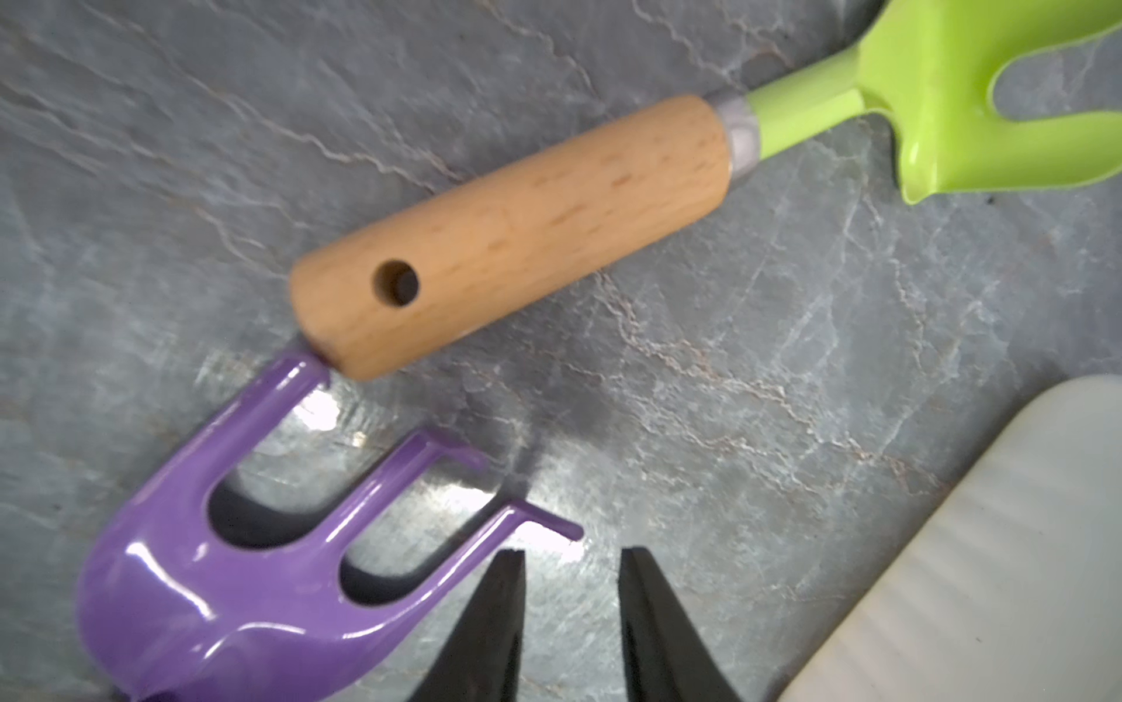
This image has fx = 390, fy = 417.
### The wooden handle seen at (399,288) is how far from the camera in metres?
That's 0.067 m.

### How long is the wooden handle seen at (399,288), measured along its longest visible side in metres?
0.079 m or so.

